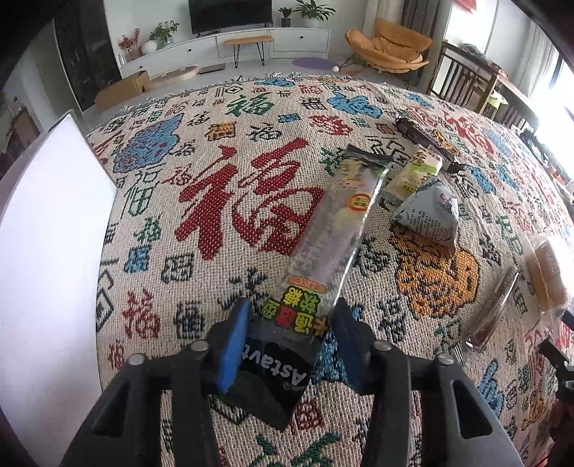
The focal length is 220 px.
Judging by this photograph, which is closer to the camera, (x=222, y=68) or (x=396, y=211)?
(x=396, y=211)

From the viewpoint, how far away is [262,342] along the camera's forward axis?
10.5 centimetres

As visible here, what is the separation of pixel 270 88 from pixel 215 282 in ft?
0.931

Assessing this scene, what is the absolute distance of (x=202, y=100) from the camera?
0.248 metres

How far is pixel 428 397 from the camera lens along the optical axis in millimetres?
53

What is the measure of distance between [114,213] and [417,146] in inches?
12.28

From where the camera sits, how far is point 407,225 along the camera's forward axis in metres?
0.147

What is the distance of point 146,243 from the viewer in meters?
0.142

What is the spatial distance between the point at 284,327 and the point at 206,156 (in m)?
0.168

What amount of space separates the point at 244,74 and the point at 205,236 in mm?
2034

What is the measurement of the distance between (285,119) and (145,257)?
19.6 centimetres

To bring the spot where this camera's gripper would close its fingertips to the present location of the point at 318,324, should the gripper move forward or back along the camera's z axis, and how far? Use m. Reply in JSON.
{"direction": "back", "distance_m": 0.023}

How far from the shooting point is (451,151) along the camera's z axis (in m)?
0.217

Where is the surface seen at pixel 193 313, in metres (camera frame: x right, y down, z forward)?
(-0.059, 0.040, 0.121)

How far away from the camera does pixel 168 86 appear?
1.502 meters

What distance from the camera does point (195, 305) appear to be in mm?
123

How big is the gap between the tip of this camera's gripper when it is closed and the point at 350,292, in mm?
38

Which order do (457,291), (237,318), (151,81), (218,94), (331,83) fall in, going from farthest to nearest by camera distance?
(151,81) → (331,83) → (218,94) → (457,291) → (237,318)

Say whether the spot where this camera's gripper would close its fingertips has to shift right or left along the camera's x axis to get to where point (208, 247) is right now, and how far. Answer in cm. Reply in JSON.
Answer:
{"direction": "left", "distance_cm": 5.5}

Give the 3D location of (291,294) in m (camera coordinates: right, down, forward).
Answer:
(0.000, 0.025, 0.118)

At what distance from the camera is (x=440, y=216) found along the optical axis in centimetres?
12.3

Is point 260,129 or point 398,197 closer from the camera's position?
point 398,197

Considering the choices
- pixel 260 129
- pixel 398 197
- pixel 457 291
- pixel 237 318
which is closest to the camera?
pixel 237 318

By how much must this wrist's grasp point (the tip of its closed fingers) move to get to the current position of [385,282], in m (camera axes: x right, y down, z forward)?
(0.063, -0.012, 0.004)

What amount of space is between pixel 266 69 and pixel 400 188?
6.968ft

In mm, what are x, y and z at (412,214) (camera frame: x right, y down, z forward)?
(87, -23, 139)

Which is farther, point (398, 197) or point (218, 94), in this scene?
point (218, 94)
